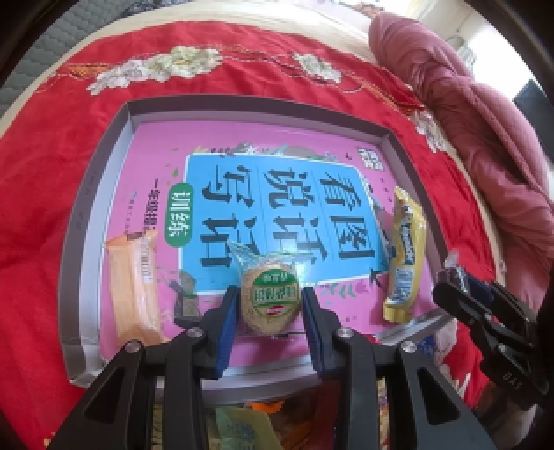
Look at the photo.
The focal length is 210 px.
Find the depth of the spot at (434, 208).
17.5 centimetres.
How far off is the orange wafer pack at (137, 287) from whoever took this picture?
9.6 centimetres, roughly.
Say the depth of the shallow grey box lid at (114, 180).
13.4 centimetres from the camera.
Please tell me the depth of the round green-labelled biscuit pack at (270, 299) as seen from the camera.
Depth: 10.4 centimetres.
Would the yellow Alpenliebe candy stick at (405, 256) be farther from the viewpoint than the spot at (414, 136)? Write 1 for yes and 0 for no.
0
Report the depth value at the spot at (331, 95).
The depth is 25.0 centimetres.
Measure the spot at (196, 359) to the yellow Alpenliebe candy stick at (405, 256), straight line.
15.7 centimetres or so.
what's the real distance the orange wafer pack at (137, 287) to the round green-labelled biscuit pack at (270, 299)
Estimated: 7.2 centimetres.
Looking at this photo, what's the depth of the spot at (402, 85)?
30.8 centimetres or so.
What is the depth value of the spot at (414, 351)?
I'd say 5.9 centimetres.
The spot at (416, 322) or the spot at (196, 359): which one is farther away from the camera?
The spot at (416, 322) is deeper.
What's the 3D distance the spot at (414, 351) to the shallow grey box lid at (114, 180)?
Approximately 21.5 centimetres.
